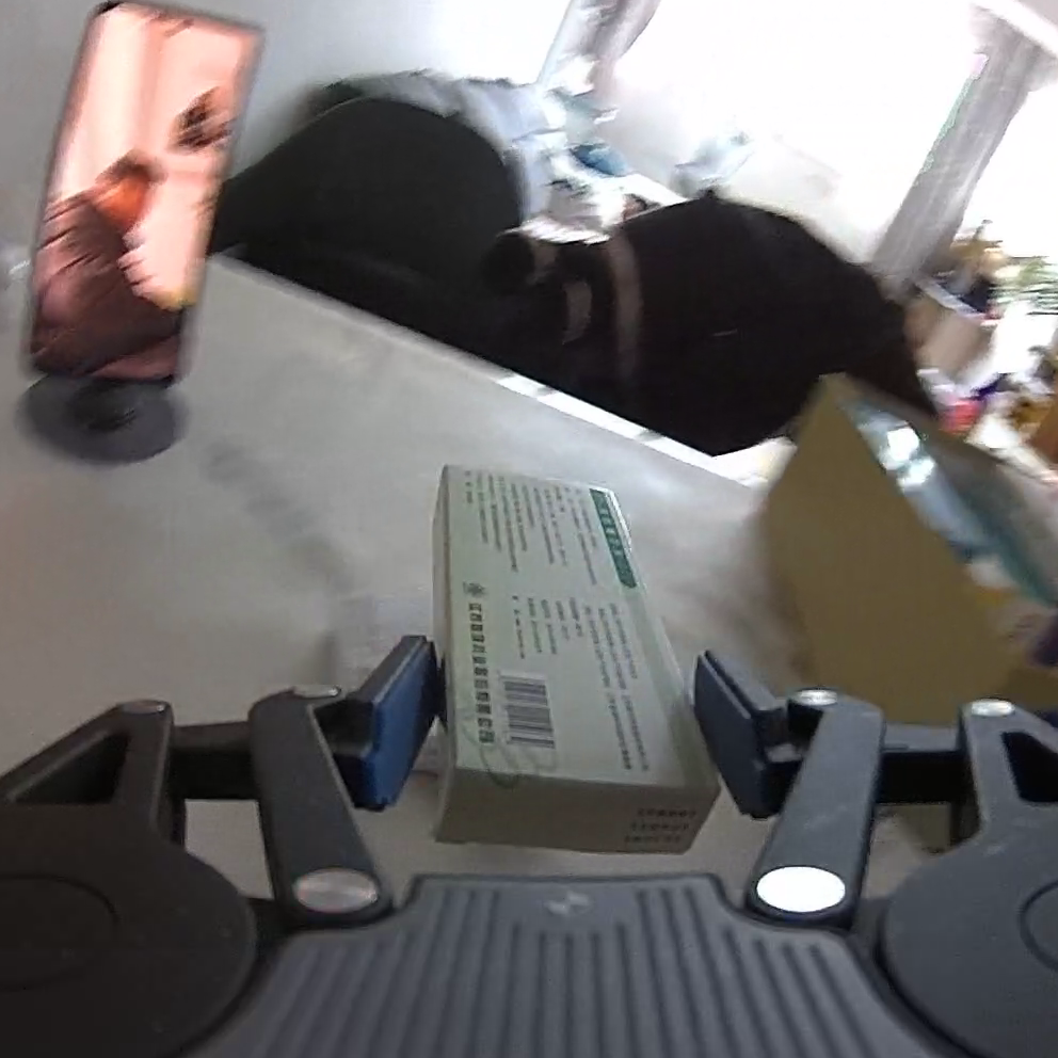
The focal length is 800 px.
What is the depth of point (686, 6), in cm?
413.5
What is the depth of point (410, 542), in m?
0.375
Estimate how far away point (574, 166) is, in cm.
308.4
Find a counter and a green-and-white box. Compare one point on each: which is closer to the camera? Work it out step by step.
Counter: pixel (31, 669), depth ≈ 22.1 cm
Green-and-white box: pixel (554, 637), depth ≈ 14.6 cm
Depths: 14.6 < 22.1
Closer to the camera: green-and-white box
